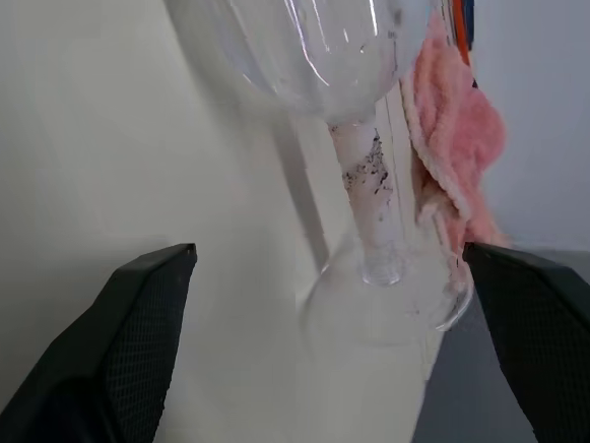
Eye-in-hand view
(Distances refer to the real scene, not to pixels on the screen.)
**What is the direct line distance between the spot at pixel column 116, row 272 and the spot at pixel column 457, row 66? No need to be exact.**
about 326 millimetres

**What is the direct line distance between the spot at pixel column 57, row 278 and the spot at pixel column 380, row 93? No need to be exact.**
about 100 millimetres

**What is the direct line distance between the spot at pixel column 295, row 381 and the spot at pixel column 362, row 97? No need to be exact.**
about 113 millimetres

